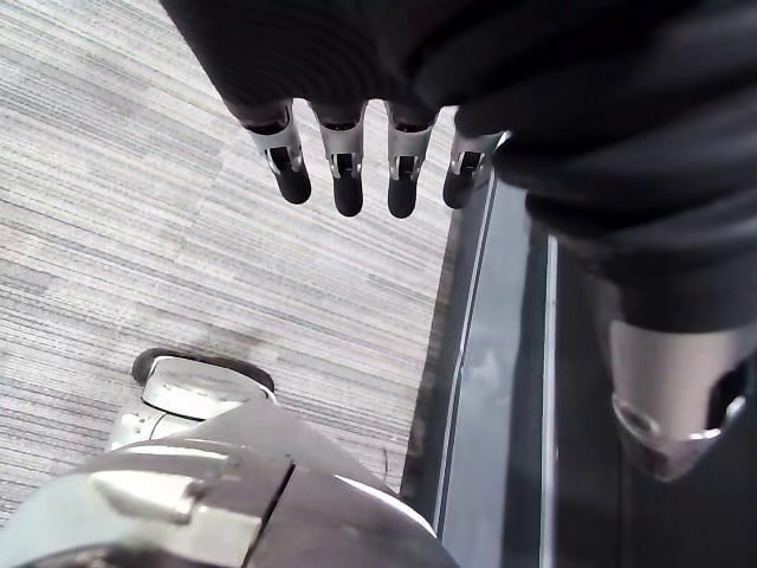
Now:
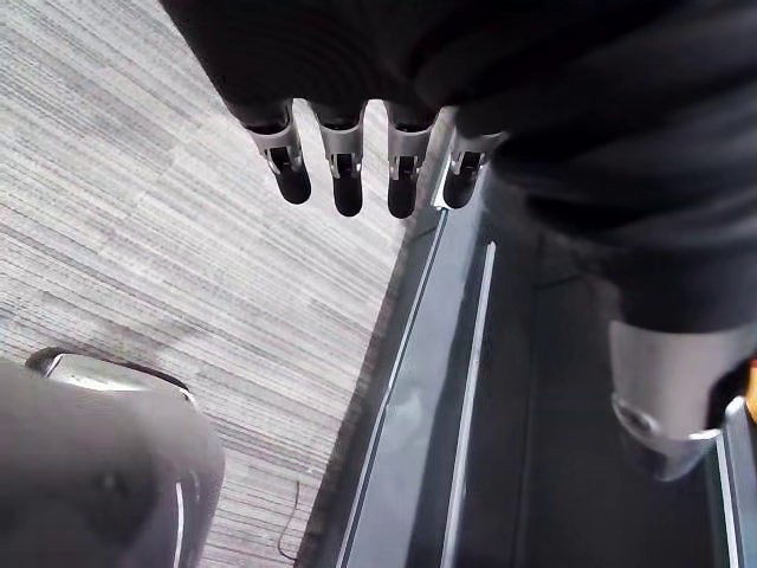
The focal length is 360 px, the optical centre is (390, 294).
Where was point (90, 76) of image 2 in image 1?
[137, 99]
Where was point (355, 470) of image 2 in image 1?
[438, 433]
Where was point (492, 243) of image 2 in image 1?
hidden
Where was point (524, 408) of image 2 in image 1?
hidden
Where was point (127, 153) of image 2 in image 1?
[182, 165]
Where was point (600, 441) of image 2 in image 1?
hidden
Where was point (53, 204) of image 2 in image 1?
[130, 223]
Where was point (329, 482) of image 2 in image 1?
[415, 448]
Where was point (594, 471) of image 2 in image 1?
hidden
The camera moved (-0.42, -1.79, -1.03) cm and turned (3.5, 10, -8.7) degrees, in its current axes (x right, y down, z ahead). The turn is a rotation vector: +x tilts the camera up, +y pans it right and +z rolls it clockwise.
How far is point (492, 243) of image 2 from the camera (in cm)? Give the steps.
Match in image 1: hidden, so can't triangulate
Estimated depth ≈ 79.4 cm
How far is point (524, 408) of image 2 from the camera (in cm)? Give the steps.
Match in image 1: hidden, so can't triangulate
Estimated depth ≈ 73.0 cm
